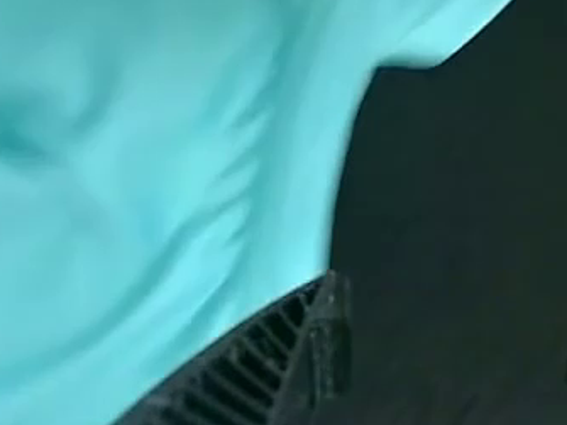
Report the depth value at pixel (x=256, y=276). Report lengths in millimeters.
About 244mm from the camera.
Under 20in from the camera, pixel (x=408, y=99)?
Yes.
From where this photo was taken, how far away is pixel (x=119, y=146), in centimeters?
Looks like 24.7cm.
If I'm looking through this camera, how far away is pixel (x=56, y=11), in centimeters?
I'd say 25.1cm.
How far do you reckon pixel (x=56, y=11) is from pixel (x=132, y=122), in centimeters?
Estimated: 4.2cm.
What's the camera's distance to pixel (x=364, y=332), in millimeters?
244mm.
